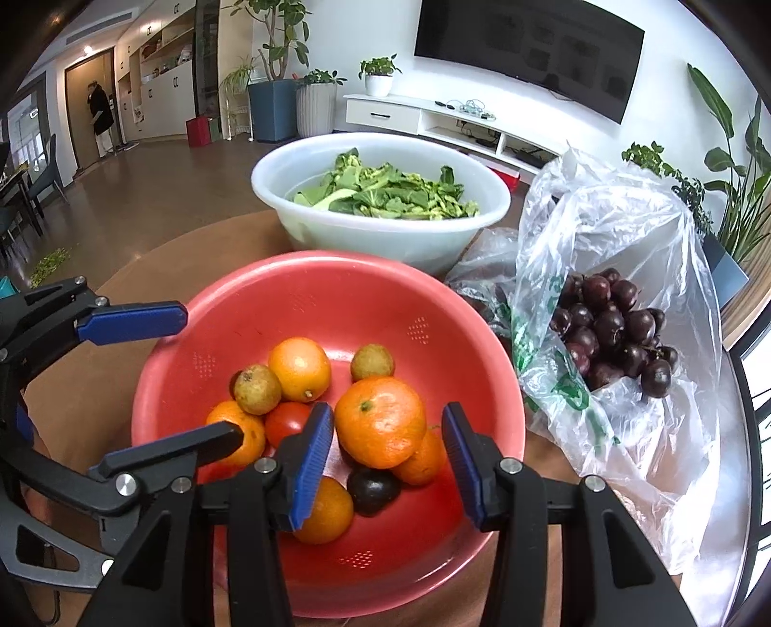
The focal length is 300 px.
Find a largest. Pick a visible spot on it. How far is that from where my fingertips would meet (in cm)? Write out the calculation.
Where the fingertips would meet: pixel (389, 416), depth ~ 12.9 cm
Largest: pixel (380, 422), depth ~ 10.2 cm
Ahead = object depth - fingertip depth = 10.2 - 12.9 = -2.7 cm
Right of the fingertips ~ -0.3 cm
Down from the fingertips ~ -0.5 cm
Straight-line distance = sqrt(ahead**2 + right**2 + down**2) = sqrt((-2.7)**2 + (-0.3)**2 + (-0.5)**2) = 2.8 cm
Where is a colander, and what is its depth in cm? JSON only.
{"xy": [433, 526], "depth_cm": 10.9}
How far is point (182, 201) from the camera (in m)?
1.27
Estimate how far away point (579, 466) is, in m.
0.14
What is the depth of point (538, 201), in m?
0.17
